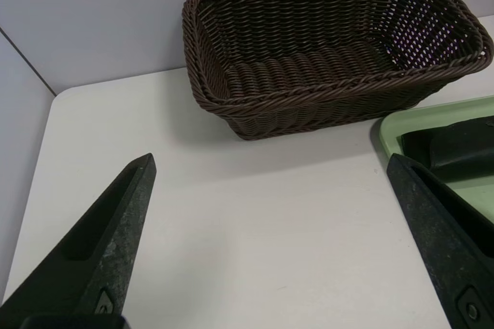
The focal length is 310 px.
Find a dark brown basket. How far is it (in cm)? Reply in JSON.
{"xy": [305, 65], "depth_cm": 43.3}
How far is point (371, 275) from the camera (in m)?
0.29
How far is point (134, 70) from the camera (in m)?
0.47
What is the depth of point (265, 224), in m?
0.33
